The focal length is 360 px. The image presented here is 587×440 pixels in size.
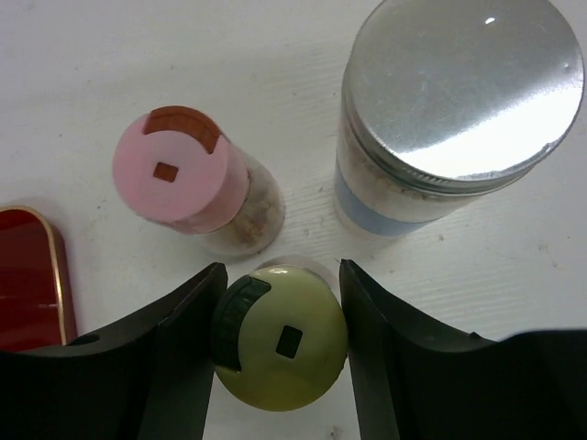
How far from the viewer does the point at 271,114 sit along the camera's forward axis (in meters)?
0.251

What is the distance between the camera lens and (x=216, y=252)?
22.8cm

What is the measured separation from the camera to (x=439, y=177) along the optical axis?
0.283ft

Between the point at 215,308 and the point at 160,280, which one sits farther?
the point at 160,280

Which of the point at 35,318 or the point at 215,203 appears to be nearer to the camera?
the point at 215,203

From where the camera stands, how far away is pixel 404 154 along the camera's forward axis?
87 mm

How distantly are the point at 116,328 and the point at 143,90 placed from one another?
8.97 inches

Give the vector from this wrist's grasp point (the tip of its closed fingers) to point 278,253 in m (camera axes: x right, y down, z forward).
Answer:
(-0.006, 0.000, 0.087)

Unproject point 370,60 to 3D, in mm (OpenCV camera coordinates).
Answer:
(19, -41, 91)

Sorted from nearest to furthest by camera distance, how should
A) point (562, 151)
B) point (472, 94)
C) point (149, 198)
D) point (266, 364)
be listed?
point (472, 94) → point (266, 364) → point (149, 198) → point (562, 151)

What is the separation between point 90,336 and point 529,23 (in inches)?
4.97

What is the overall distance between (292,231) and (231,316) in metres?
0.125

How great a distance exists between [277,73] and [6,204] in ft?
0.714

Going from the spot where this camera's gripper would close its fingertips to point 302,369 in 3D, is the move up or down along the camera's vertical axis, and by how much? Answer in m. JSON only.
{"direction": "down", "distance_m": 0.027}

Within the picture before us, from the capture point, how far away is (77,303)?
24.3 centimetres

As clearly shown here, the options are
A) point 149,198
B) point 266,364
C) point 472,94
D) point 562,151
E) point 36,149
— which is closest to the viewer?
point 472,94

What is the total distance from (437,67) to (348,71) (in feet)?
0.072

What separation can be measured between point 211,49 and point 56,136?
0.429 ft

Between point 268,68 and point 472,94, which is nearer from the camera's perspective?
point 472,94

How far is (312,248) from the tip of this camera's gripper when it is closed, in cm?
8.8

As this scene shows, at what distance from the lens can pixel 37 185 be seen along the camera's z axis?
0.259m

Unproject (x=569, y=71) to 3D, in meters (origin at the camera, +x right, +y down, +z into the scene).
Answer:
(0.066, -0.036, 0.086)

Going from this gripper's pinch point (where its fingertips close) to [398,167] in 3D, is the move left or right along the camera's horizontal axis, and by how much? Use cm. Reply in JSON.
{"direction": "right", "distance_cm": 3.1}

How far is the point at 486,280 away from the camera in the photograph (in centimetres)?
22.3

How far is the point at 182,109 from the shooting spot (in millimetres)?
140

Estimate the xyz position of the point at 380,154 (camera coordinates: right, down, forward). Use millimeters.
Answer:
(22, -18, 92)

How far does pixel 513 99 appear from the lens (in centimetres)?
8.6
